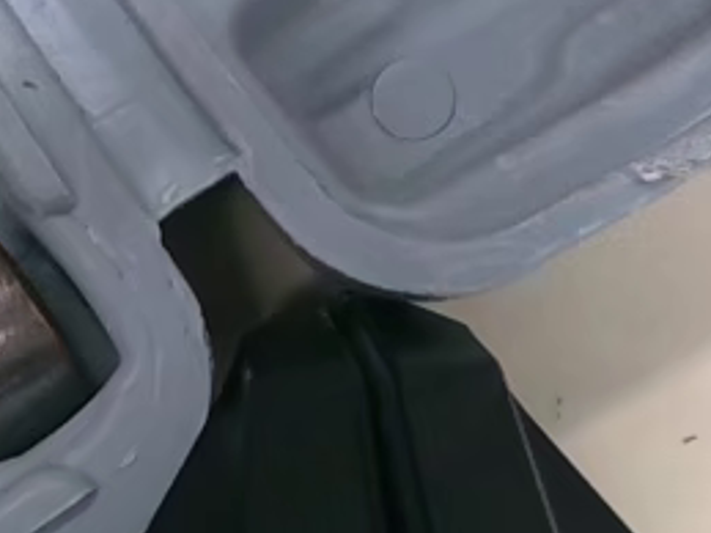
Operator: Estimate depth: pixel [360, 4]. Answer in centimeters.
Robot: 10.2
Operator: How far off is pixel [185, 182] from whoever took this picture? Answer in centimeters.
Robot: 8.6
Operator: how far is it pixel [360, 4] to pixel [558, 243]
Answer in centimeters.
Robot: 3.2
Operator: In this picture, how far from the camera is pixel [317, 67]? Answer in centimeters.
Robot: 10.1
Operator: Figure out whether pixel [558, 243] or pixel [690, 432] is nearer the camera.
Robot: pixel [558, 243]
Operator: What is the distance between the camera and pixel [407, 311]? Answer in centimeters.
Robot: 9.0
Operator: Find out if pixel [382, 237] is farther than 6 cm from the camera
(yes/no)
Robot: Yes.
